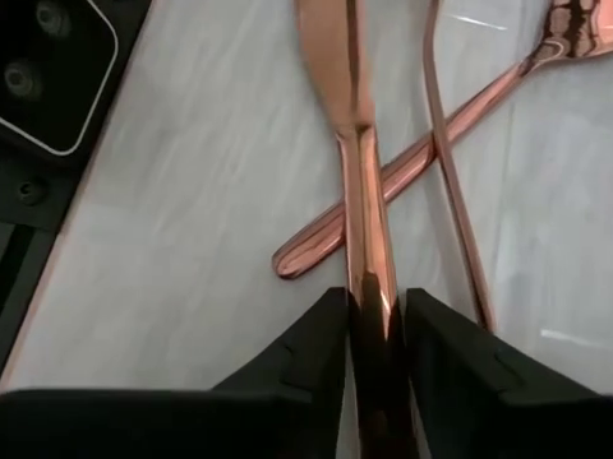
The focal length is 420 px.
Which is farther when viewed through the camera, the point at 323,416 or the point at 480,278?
the point at 480,278

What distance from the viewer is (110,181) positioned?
3.92 inches

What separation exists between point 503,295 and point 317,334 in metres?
0.042

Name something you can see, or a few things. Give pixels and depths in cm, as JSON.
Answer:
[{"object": "spoon", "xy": [525, 64], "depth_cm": 10.1}, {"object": "knife", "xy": [353, 152], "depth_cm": 9.2}]

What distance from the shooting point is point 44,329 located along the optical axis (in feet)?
0.309

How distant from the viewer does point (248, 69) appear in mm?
103

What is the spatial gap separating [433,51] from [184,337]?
0.290 ft

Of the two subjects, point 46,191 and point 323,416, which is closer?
point 323,416

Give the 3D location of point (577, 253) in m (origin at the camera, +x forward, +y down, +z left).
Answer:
(0.090, 0.005, -0.063)

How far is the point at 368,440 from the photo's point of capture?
8.3 centimetres

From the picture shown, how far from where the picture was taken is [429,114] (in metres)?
0.095

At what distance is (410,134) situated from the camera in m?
0.095

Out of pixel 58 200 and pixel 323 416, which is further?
pixel 58 200

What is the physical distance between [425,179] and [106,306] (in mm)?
77

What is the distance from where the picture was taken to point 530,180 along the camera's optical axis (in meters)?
0.093

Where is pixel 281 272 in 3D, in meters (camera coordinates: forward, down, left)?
(0.090, 0.009, 0.005)

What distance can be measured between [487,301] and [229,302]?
2.19 inches

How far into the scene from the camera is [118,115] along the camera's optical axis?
10.3cm
